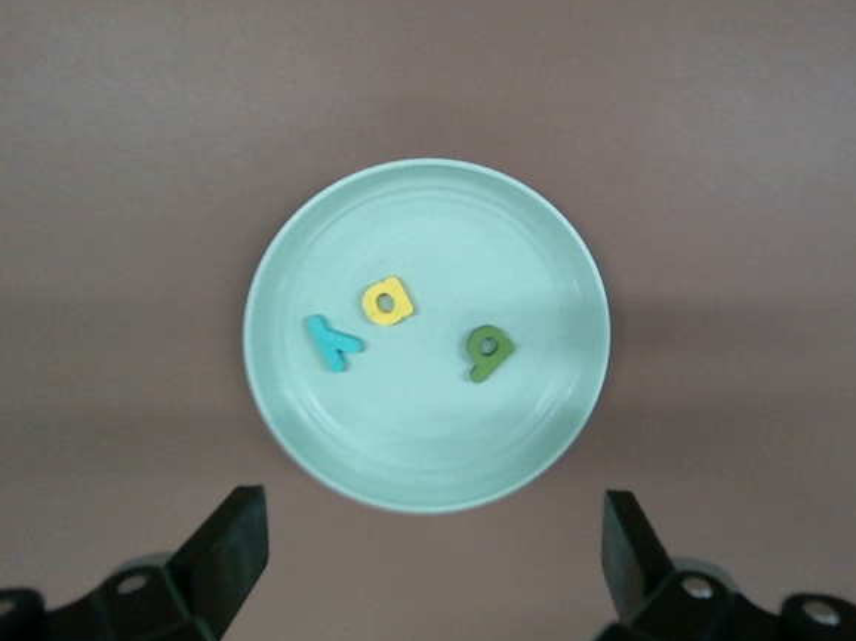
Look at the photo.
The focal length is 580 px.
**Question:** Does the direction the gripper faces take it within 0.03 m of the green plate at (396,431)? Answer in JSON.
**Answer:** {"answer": false}

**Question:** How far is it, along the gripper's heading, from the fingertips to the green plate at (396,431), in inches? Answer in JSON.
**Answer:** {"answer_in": 6.9}

